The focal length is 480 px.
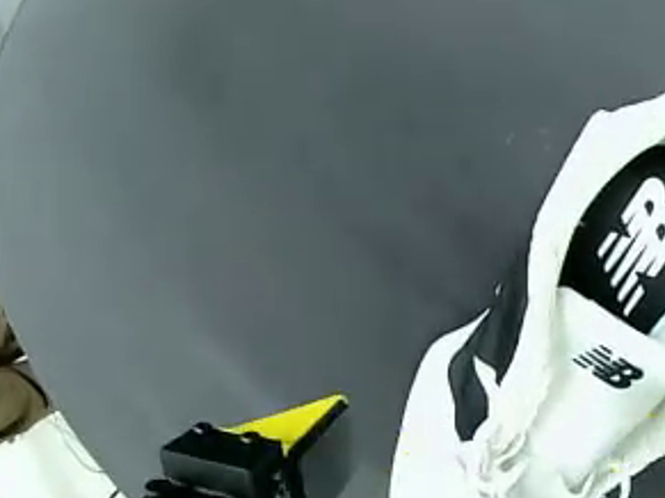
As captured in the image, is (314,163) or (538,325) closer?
(538,325)

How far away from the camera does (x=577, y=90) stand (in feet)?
0.726

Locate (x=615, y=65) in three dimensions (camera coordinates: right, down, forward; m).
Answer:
(0.146, -0.102, 0.212)

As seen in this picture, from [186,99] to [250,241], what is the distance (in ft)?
0.374

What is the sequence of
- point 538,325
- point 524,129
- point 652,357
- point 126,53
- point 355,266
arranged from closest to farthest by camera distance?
point 652,357
point 538,325
point 524,129
point 355,266
point 126,53

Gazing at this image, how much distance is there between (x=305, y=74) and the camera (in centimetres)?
28.4

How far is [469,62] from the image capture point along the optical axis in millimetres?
244

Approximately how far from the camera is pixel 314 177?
0.282 m

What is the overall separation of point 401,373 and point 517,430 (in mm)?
113

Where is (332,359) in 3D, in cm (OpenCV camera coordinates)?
(-0.2, 6.5, 28.3)

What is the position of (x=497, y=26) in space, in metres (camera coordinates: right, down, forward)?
(0.084, -0.126, 0.237)

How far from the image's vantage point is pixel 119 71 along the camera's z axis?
354 millimetres

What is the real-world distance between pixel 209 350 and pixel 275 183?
0.121m

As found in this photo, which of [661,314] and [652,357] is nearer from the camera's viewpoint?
[652,357]

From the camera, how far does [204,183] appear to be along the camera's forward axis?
0.315m

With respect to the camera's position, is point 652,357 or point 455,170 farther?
point 455,170

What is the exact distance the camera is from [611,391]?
0.136 m

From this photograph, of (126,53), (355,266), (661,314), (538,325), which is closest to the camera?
(538,325)

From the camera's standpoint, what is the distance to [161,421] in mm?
348

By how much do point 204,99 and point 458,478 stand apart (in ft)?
0.905

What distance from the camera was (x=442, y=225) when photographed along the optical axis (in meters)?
0.253

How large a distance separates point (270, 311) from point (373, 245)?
80 millimetres

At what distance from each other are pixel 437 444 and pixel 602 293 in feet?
0.346
